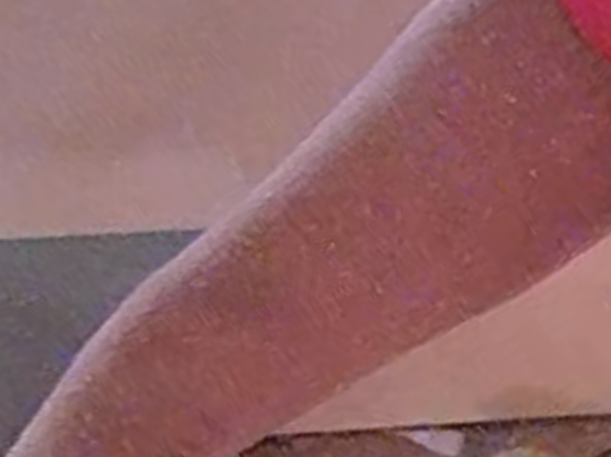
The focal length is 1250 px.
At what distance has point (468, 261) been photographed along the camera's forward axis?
407mm

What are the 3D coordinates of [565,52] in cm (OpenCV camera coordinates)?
(8.1, -5.5, 38.6)

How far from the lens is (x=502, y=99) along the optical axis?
1.276ft

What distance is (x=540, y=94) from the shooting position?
0.390 metres

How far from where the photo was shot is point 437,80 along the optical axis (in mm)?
392

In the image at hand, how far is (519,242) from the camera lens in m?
0.408

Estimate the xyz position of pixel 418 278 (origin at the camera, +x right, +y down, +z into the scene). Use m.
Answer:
(0.037, 0.016, 0.405)

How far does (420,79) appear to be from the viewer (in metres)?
0.392

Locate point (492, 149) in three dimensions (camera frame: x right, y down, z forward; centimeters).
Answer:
(6.0, -2.5, 39.6)

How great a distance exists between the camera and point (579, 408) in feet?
4.669

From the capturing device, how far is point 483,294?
1.354ft

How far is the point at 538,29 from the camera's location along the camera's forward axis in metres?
0.384
